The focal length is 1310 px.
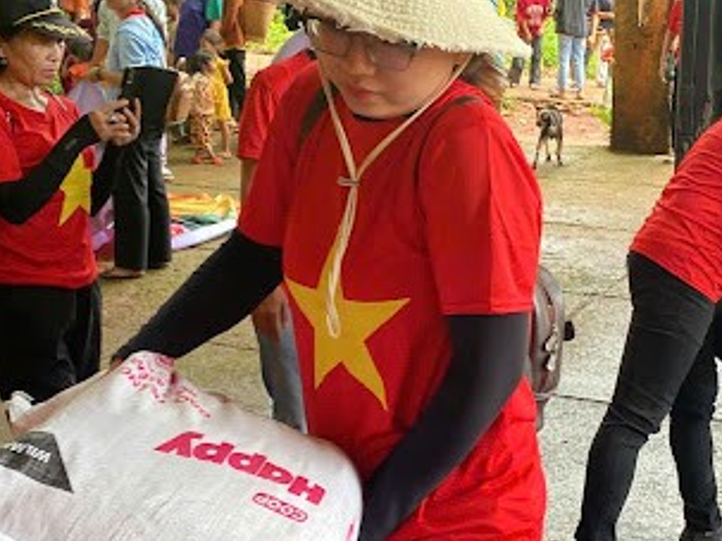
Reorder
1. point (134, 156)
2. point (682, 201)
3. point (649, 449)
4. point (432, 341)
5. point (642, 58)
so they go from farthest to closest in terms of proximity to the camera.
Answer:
point (642, 58) > point (134, 156) > point (649, 449) > point (682, 201) > point (432, 341)

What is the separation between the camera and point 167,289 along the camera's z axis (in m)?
7.91

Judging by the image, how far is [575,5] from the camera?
63.0 ft

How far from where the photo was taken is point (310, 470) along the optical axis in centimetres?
182

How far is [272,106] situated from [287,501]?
289 centimetres

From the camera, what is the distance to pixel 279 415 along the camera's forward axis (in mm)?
4427

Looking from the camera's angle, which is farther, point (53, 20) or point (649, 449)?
point (649, 449)

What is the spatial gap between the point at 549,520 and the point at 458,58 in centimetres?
287

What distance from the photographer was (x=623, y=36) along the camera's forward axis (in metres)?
12.3

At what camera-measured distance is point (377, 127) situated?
1.95 meters

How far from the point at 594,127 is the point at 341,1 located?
592 inches

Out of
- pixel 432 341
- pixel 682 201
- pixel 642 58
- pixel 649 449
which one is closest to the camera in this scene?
pixel 432 341

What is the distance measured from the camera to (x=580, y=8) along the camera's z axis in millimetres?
19199

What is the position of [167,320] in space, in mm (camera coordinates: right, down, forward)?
(-322, 83, 2243)

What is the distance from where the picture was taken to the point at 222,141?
45.5ft

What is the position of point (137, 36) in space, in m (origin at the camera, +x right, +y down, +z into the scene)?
(-1.47, -1.55, 8.80)

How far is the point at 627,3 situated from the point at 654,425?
9224 millimetres

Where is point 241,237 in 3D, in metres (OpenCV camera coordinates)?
(-0.20, -0.06, 2.25)

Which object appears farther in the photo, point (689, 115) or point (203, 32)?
point (203, 32)

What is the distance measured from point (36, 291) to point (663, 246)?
1.83 metres

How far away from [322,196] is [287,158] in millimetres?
165

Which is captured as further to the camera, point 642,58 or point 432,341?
point 642,58

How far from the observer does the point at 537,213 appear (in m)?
1.88
